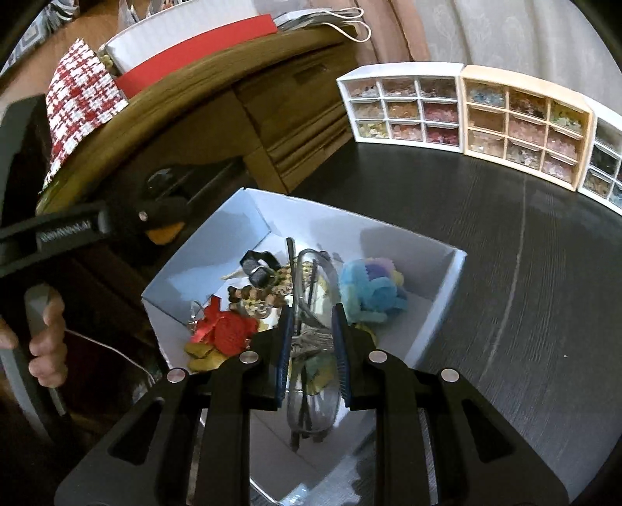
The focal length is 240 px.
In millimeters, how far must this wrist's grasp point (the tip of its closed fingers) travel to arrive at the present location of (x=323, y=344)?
29

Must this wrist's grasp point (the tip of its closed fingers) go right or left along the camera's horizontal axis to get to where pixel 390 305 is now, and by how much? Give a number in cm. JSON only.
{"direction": "right", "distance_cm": 4.9}

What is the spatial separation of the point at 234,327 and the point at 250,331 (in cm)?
1.3

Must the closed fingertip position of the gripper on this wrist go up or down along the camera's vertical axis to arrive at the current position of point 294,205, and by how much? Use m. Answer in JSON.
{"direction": "up", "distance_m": 0.076}

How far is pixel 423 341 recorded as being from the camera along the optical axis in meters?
0.090

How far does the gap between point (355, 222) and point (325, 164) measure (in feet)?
0.728

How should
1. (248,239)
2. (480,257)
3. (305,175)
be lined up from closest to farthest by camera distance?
(480,257), (248,239), (305,175)

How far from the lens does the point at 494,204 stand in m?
0.198

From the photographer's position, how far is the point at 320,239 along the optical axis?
218mm

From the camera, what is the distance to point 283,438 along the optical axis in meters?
0.133

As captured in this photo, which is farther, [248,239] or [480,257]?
[248,239]

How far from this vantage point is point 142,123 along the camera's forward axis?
0.572 feet

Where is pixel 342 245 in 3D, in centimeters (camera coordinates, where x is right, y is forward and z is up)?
(2.6, 19.9, 0.5)

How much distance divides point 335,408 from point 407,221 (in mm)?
183

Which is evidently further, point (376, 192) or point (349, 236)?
point (376, 192)

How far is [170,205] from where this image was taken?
0.444ft

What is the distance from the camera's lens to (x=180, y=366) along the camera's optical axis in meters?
0.136

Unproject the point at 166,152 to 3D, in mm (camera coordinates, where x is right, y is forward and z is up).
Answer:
(-209, 277, 142)

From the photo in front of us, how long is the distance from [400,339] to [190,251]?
0.199 metres

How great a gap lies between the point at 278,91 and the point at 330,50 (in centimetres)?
20.0

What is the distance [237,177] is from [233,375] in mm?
407

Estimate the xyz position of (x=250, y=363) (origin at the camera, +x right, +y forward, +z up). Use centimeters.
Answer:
(-2.1, 7.3, -3.8)

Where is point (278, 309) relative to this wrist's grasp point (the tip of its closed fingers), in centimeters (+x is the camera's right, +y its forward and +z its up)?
(-2.7, 5.2, -0.8)

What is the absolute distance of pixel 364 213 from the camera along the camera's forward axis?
255mm

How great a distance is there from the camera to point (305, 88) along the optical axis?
41.4cm

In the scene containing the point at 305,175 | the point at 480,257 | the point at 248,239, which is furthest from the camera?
the point at 305,175
